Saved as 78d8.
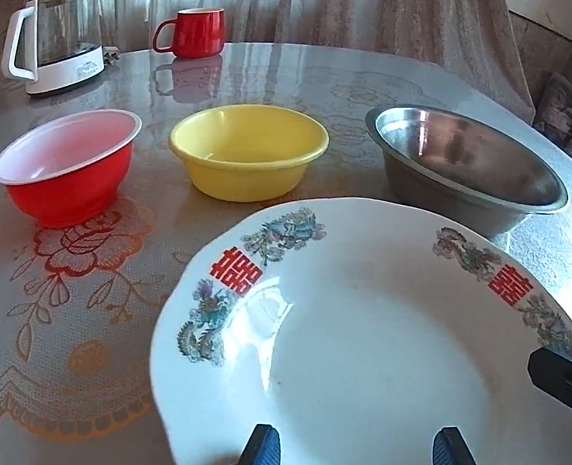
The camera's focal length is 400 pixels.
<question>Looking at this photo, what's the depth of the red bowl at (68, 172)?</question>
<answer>21.3 centimeters</answer>
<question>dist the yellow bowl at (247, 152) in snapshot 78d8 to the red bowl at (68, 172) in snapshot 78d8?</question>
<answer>15.7 centimeters</answer>
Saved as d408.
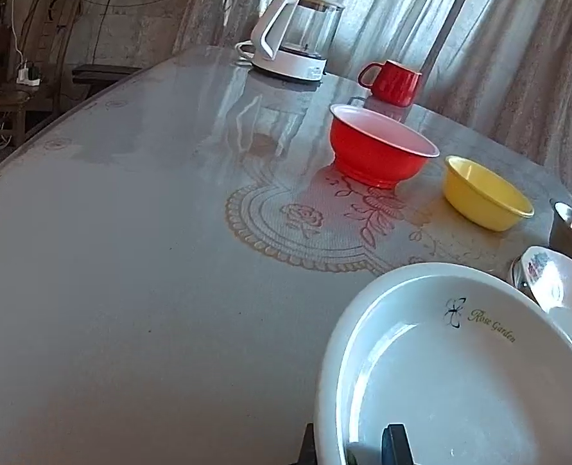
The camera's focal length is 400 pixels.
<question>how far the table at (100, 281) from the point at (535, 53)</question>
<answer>208.1 centimeters</answer>
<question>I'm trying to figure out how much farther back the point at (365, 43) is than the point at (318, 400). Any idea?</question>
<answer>165.5 centimeters</answer>
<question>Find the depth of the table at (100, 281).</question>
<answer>19.3 centimeters</answer>
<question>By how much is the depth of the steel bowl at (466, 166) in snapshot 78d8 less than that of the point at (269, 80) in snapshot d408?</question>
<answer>31.4 centimeters</answer>
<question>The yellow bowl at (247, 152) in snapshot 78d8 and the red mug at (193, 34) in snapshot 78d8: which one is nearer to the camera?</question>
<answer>the yellow bowl</answer>
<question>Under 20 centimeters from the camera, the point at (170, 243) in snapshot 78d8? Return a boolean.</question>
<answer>false</answer>
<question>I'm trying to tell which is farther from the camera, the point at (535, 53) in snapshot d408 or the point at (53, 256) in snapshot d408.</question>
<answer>the point at (535, 53) in snapshot d408</answer>
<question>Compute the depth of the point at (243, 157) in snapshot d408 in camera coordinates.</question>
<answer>35.5 centimeters</answer>
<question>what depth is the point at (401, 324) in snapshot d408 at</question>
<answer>15.1 centimeters</answer>
